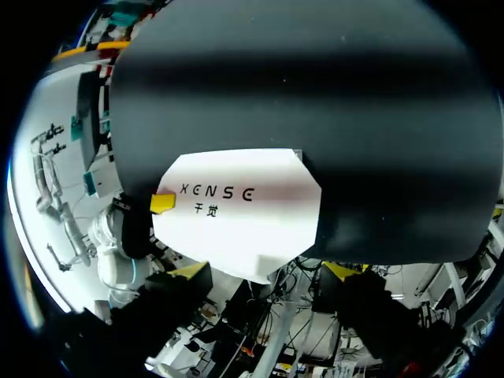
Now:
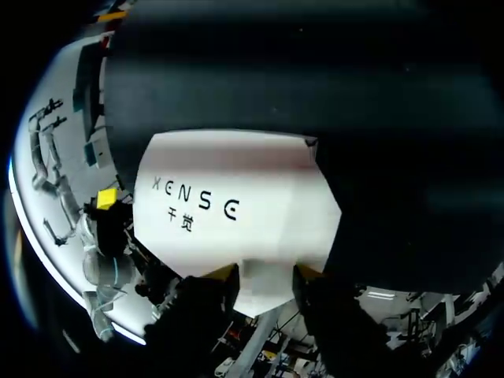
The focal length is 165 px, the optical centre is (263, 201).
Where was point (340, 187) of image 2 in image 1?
[321, 185]
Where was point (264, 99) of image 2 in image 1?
[264, 132]
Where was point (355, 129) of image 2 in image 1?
[325, 144]
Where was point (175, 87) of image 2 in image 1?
[192, 121]
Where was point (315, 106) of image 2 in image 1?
[297, 133]
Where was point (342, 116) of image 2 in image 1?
[315, 138]
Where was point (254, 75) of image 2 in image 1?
[256, 115]
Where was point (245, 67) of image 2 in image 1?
[249, 109]
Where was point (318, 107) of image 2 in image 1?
[299, 134]
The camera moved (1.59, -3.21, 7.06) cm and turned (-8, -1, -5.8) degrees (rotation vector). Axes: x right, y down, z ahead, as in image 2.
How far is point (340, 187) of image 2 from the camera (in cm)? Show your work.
Match in image 1: (321, 185)
Lens distortion: too large to triangulate
Estimated depth ≈ 14.4 cm
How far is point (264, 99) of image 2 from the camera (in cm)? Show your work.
Match in image 1: (264, 132)
Lens distortion: too large to triangulate
Estimated depth ≈ 13.4 cm
